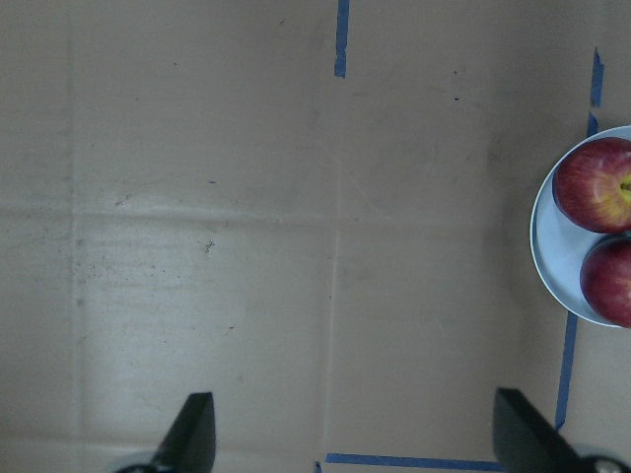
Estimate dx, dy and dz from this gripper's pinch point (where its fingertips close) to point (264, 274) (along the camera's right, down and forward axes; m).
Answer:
(-0.062, -0.023, 0.275)

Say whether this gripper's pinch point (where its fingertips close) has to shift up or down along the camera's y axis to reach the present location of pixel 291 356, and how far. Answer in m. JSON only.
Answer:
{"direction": "down", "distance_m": 0.057}

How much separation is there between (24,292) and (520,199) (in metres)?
0.479

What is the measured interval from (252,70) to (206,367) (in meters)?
0.284

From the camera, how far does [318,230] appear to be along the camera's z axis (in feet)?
1.410

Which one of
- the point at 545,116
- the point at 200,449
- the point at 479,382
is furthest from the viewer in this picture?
the point at 479,382

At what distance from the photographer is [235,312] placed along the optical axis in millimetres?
440

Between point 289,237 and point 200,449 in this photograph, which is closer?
point 200,449

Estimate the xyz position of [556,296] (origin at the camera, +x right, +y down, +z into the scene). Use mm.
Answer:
(215, 52, 409)

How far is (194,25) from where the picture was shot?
0.411 meters

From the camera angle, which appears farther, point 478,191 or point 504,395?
point 478,191

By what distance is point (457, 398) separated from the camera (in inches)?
17.54

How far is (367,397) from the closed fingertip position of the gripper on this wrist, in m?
0.305

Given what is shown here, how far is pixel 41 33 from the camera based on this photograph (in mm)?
415

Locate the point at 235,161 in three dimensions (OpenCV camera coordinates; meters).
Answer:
(-0.076, -0.071, 0.424)

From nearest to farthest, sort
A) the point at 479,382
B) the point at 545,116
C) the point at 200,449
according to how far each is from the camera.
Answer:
the point at 200,449 → the point at 545,116 → the point at 479,382

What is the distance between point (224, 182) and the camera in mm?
427

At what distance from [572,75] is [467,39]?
99 millimetres

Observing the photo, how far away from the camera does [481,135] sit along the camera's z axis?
0.417 meters

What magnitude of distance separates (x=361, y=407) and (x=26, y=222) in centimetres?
36.8

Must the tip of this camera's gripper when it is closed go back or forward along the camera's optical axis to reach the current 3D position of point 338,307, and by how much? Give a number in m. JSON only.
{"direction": "forward", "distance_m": 0.277}

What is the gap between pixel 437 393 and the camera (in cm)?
44.5

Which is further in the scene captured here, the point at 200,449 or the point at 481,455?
the point at 481,455

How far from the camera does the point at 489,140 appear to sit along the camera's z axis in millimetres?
417

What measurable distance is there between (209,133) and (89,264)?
0.561 feet

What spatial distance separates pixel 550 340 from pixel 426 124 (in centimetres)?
23.7

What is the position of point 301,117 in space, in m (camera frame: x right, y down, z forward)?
(-0.014, -0.110, 0.419)
